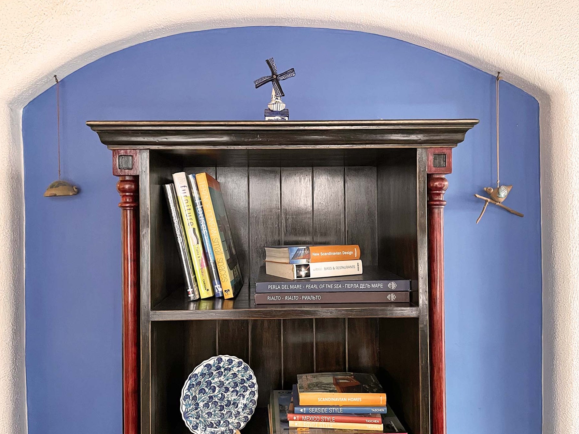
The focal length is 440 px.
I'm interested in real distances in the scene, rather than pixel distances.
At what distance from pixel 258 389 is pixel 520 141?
1130 millimetres

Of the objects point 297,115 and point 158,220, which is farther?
point 297,115

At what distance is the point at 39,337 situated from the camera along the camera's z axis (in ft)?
4.44

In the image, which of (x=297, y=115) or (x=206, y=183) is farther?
(x=297, y=115)

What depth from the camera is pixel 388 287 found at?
39.9 inches

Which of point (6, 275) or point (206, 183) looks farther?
point (6, 275)

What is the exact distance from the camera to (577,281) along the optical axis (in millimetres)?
1306

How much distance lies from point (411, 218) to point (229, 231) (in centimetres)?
51

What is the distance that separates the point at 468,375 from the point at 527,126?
0.82 metres

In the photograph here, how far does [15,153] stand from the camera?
133cm

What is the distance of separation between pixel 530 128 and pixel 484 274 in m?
0.49

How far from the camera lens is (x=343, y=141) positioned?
96cm

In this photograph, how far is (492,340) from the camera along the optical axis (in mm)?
1399

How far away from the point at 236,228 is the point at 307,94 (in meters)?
0.48

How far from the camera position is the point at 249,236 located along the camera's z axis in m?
1.33

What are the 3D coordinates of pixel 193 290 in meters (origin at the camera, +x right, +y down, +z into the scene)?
(-0.24, 0.18, 1.06)

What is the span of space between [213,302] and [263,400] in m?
0.46

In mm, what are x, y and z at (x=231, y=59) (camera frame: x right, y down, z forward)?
(-187, -503, 1390)

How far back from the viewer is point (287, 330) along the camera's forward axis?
4.32 ft

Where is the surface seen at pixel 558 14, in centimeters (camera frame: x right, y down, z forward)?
(81, -61, 133)

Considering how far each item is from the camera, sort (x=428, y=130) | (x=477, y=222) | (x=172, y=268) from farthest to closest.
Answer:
1. (x=477, y=222)
2. (x=172, y=268)
3. (x=428, y=130)

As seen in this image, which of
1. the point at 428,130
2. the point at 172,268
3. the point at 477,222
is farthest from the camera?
the point at 477,222

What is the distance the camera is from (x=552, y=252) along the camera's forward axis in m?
1.35
